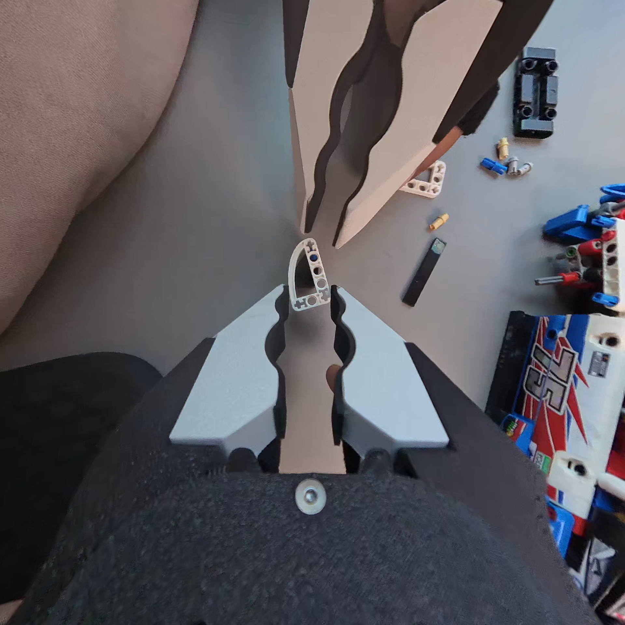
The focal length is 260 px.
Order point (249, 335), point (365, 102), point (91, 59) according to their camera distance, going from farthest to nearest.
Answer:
1. point (365, 102)
2. point (91, 59)
3. point (249, 335)

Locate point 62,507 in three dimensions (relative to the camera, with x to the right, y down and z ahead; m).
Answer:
(-0.138, 0.108, 0.145)

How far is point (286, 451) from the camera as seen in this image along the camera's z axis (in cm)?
16.8

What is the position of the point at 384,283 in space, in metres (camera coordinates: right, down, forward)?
(0.048, -0.019, 0.174)

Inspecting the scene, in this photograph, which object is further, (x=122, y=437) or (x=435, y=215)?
(x=435, y=215)

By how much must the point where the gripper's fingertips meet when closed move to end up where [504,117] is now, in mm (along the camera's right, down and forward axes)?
(131, -119, 27)

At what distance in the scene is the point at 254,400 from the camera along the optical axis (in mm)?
72

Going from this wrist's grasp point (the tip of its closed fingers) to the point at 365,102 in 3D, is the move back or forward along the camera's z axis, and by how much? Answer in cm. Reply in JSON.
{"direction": "forward", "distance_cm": 2.5}

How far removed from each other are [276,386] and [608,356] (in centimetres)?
16.4

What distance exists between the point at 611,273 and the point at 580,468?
103 mm

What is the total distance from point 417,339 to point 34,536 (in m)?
0.25

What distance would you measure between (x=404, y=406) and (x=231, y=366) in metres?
0.05

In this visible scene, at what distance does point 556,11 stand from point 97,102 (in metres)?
0.30

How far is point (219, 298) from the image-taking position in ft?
0.56

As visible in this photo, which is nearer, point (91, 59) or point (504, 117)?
point (91, 59)

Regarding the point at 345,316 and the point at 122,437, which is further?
the point at 345,316

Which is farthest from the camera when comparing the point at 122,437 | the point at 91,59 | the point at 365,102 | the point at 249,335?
the point at 365,102

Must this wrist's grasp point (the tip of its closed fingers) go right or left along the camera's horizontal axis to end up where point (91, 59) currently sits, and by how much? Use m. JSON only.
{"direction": "left", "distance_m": 0.108}

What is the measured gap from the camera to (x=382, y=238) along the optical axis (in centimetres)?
17.5

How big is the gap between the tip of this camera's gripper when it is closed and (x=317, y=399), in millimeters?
73

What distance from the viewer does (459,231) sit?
0.18 meters

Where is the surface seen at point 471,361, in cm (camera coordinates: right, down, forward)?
(10.5, 3.2, 17.3)

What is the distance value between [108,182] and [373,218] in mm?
172

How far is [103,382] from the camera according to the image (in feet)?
0.49

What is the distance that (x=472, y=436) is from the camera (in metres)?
0.06

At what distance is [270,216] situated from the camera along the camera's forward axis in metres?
0.17

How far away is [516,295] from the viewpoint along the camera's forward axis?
17.5 centimetres
